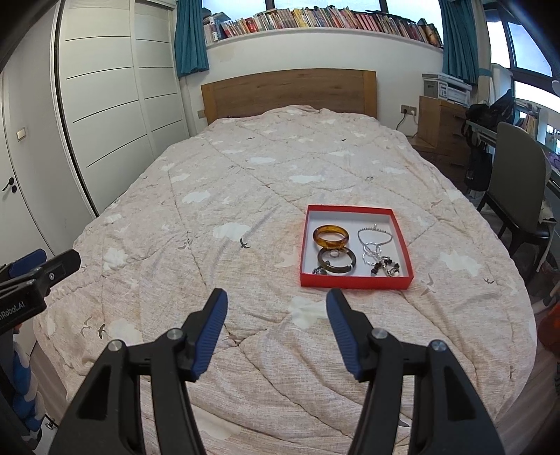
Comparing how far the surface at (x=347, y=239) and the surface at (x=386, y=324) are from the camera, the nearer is the surface at (x=386, y=324).
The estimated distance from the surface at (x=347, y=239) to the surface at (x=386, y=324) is nineteen centimetres.
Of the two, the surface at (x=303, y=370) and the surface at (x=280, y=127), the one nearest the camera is the surface at (x=303, y=370).
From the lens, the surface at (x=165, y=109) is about one hundred forty-nine centimetres away.
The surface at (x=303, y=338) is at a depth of twenty-nine centimetres.
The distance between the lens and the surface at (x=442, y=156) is one hundred thirty-one centimetres.
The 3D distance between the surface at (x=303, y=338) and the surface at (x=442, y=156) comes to one hundred eighty-seven centimetres.
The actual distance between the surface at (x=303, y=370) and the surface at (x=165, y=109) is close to two hundred eight centimetres.
